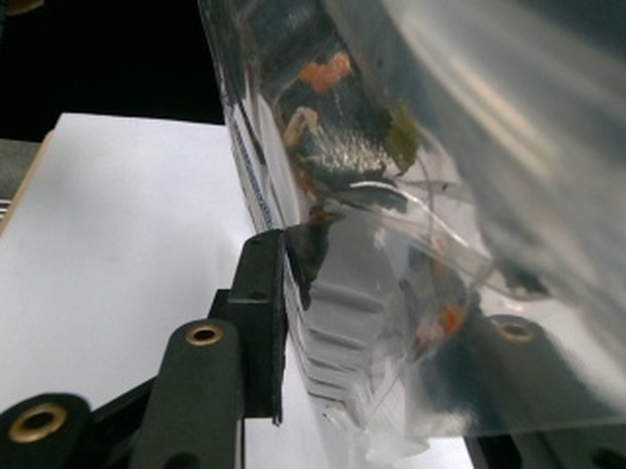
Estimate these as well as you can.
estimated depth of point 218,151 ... 42.5 centimeters.
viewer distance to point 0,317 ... 24.5 centimeters.
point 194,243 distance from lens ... 32.3 centimeters.
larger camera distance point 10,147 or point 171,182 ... Point 10,147.
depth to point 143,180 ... 36.8 centimeters.
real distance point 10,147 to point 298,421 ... 160.0 centimeters.
